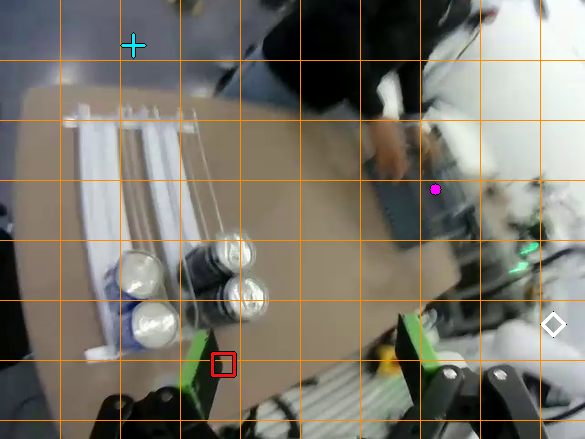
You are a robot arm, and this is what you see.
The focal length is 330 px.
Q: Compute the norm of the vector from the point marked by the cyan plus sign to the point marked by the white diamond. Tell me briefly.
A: Close to 359.0 centimetres.
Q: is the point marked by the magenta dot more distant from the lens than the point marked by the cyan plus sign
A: No
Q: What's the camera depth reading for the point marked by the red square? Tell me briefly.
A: Close to 47.7 centimetres.
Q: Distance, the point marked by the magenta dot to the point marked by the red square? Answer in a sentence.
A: I'd say 85.0 centimetres.
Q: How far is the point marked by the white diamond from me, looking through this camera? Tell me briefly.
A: Roughly 196.9 centimetres from the viewpoint.
